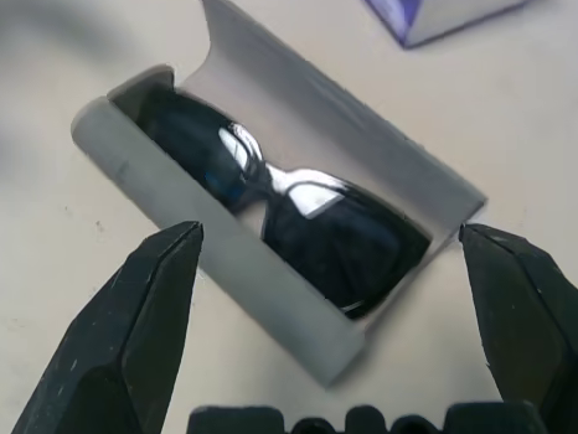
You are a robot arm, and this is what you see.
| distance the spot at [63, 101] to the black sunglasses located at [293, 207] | 0.129m |
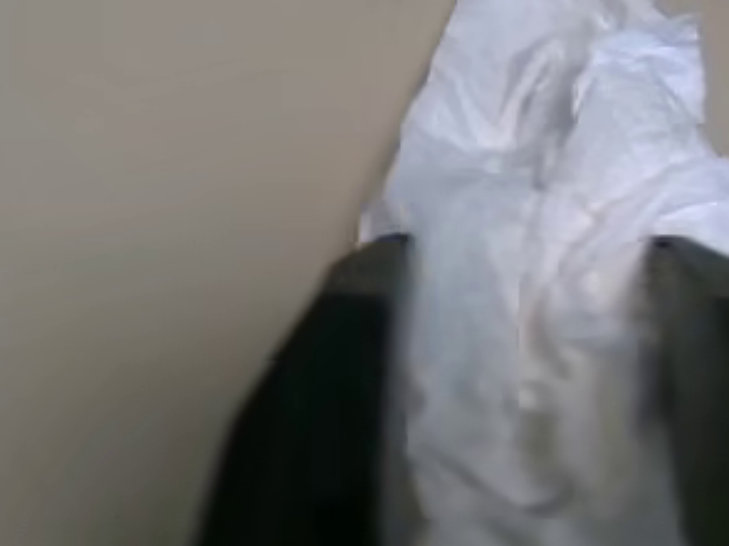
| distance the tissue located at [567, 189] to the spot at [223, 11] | 0.078m |
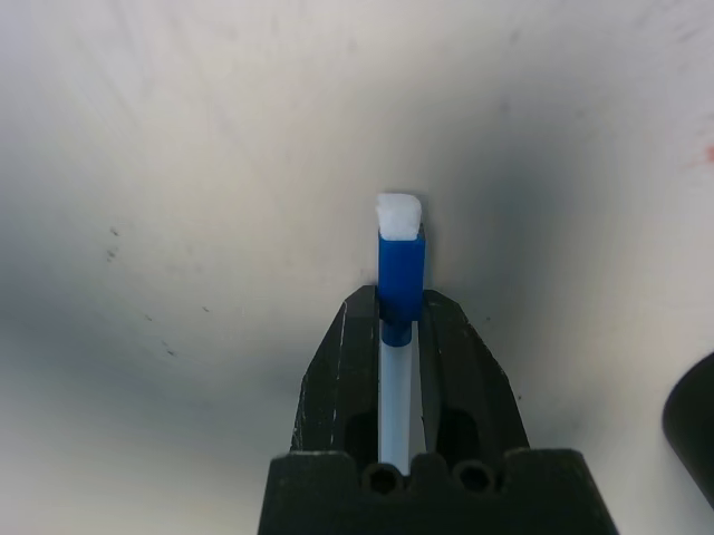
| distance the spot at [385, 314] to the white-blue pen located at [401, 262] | 0.015m |
